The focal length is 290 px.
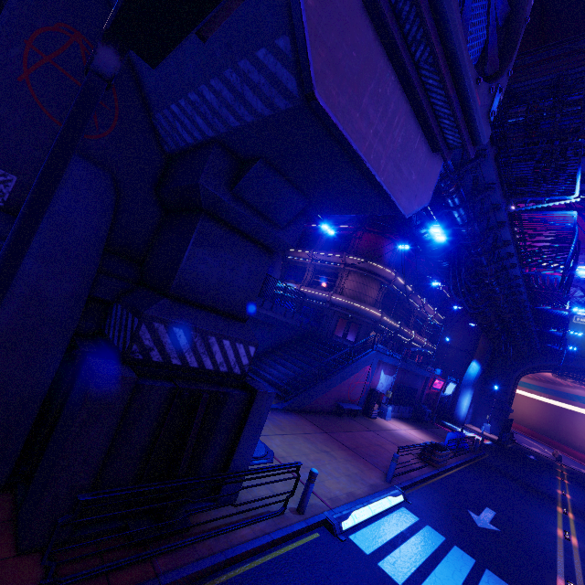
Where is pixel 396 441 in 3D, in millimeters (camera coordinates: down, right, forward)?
(8950, 6251, 17625)

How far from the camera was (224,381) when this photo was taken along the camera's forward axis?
6715 mm

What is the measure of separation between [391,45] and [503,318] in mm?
26999

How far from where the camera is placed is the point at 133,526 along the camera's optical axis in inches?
201

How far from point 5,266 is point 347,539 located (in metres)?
9.01

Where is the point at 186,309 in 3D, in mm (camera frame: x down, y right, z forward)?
(350, -2183, 6047)

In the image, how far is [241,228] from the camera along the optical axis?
6598 millimetres

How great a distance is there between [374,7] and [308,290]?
99.0ft

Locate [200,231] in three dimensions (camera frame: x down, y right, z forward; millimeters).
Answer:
(-1252, -1892, 6023)

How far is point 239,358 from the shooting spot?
7.03 metres

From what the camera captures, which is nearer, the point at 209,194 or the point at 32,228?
the point at 32,228

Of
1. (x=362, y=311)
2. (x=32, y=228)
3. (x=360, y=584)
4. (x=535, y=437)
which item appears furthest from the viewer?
(x=535, y=437)

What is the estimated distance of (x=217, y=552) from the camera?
5.40m

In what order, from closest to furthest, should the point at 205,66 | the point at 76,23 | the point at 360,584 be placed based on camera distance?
1. the point at 205,66
2. the point at 76,23
3. the point at 360,584

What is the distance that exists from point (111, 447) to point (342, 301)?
89.0ft

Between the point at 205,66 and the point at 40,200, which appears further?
the point at 205,66

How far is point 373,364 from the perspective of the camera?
69.4 feet

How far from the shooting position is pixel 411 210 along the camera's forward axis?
5902 mm

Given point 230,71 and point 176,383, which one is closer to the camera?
point 230,71

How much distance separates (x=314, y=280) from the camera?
3534 centimetres

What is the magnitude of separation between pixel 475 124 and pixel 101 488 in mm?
8884

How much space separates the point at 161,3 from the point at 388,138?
14.3 feet

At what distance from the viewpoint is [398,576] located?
6801 mm
